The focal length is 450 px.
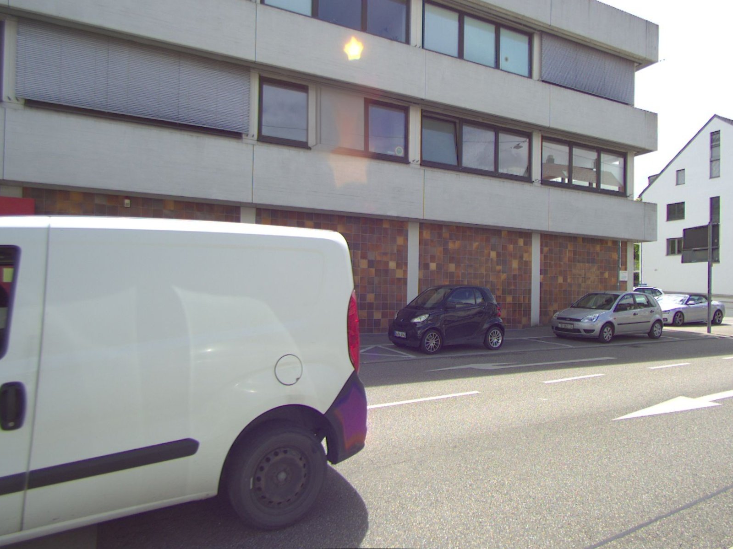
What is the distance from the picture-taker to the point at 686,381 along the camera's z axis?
691 cm

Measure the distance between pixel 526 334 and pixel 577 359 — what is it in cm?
448

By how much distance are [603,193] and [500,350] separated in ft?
34.1

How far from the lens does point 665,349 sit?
35.8 feet

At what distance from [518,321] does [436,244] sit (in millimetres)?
4437

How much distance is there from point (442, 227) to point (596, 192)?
686 centimetres

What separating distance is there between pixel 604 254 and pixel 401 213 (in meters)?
9.73

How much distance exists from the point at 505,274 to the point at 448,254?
8.49 feet

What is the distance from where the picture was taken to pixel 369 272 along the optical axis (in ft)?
10.2

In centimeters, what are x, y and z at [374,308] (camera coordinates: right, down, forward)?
(6, 22, 308)

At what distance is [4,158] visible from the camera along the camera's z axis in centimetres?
975

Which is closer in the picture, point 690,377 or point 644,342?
point 690,377

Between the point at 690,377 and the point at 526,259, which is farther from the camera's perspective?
the point at 526,259

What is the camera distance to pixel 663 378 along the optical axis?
716cm

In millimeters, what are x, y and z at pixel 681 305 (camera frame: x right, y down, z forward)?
(13692, 1316, 19472)

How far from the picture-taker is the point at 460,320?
10.5m

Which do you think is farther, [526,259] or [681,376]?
[526,259]

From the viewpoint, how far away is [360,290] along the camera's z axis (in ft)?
10.0

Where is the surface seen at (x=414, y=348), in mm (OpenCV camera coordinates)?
(1131, 1662, 10537)

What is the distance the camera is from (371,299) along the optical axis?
3084mm

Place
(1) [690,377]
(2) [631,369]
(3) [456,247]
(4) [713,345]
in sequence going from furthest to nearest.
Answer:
(3) [456,247] → (4) [713,345] → (2) [631,369] → (1) [690,377]

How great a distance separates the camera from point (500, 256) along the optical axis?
16.1m

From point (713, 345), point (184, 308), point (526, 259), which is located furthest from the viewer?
point (526, 259)
